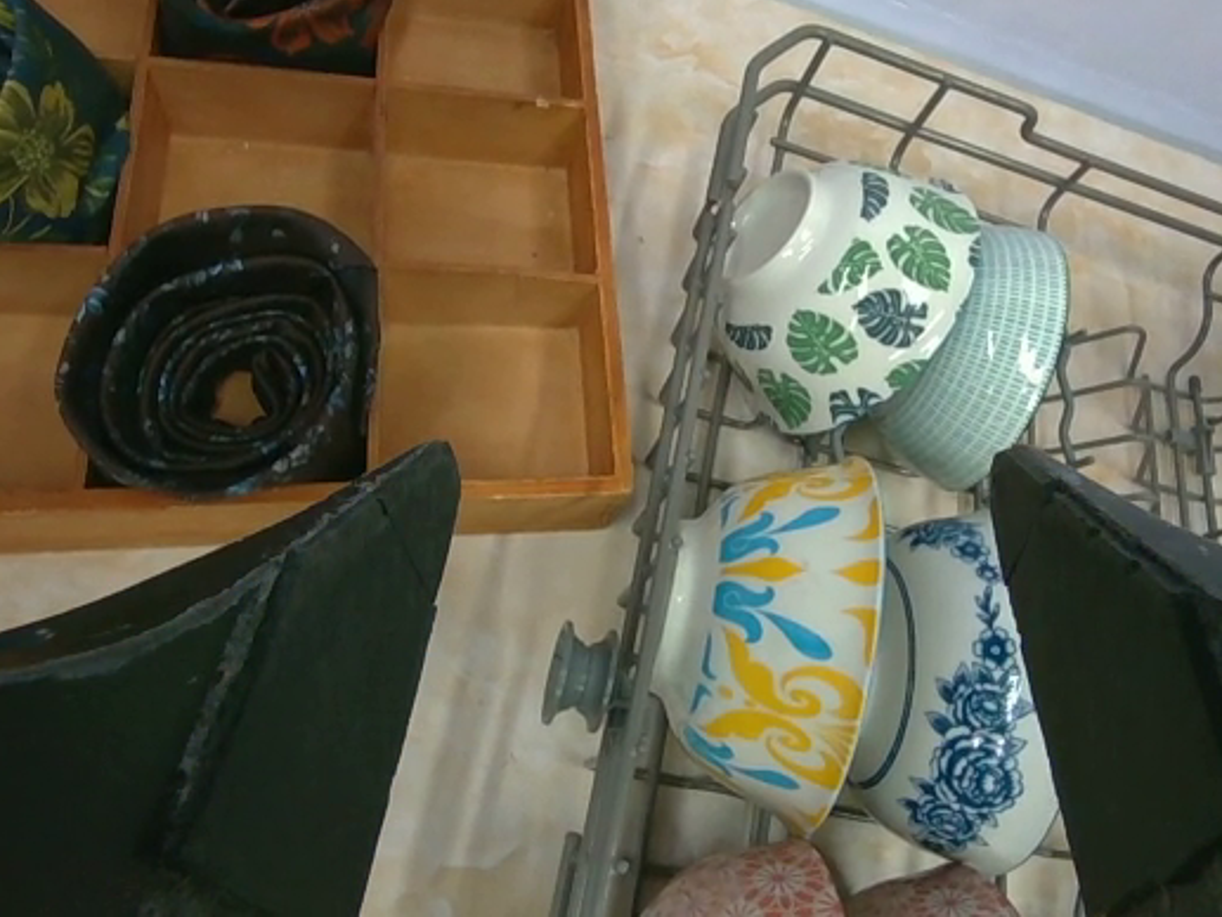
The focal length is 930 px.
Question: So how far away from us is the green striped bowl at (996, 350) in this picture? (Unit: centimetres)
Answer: 32.8

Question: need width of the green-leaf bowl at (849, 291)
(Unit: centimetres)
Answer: 8.5

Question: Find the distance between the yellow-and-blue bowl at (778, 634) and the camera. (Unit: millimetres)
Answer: 251

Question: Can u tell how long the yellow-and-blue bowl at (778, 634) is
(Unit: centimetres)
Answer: 9.5

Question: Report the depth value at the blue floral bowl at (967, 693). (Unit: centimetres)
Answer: 26.5

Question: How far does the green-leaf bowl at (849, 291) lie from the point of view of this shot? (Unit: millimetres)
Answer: 320

